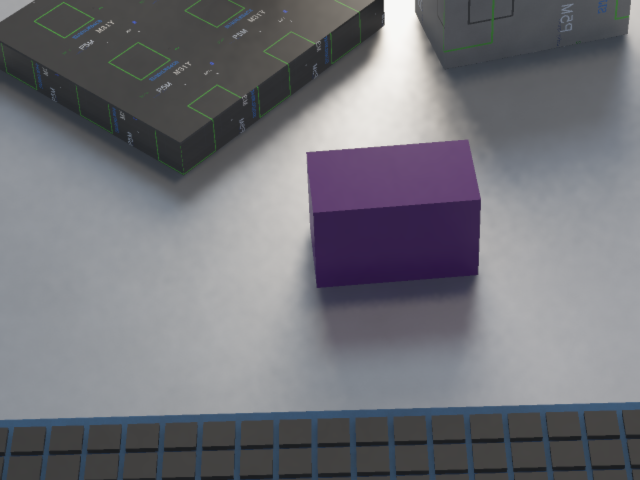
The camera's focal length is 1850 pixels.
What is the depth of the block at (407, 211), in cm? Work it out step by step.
Actual size ~ 9.0 cm
Edges: (310, 220), (480, 206)
Apparent size = sqrt((480 - 310)**2 + (220 - 206)**2) = 171 px
Distance = focal length * actual size / apparent size = 1850 * 9.0 / 171 = 97.4 cm
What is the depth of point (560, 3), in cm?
113.8
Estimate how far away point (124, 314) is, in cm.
100.5
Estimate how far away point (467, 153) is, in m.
1.007
